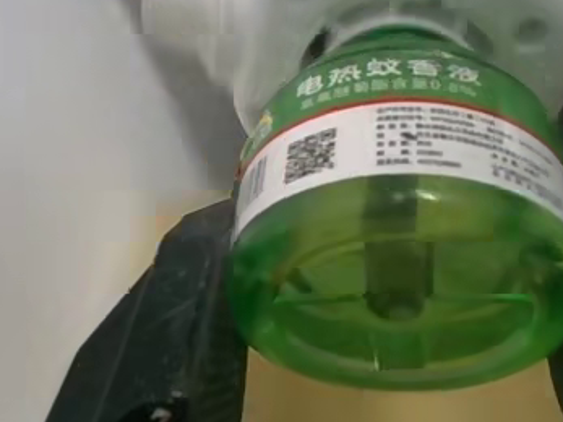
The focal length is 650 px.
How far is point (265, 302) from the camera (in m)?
0.072
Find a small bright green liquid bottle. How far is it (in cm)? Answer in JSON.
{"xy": [408, 254], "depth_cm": 6.6}
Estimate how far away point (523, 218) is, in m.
0.065
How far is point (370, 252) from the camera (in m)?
0.066
